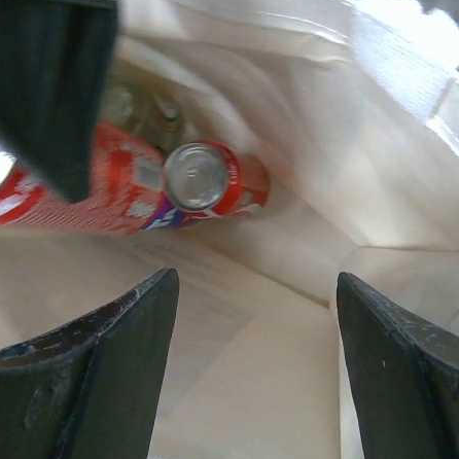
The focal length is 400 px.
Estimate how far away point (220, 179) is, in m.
0.309
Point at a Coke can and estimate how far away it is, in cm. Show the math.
Location: (212, 182)
Endpoints: (215, 142), (218, 216)
Size in the image = sqrt((218 - 215)^2 + (216 - 142)^2) = 74 px
Real size: about 5.8 cm
Depth = focal length * real size / size in the image = 400 * 5.8 / 74 = 31.4 cm
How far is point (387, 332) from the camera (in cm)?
9.1
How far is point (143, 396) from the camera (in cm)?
10.9
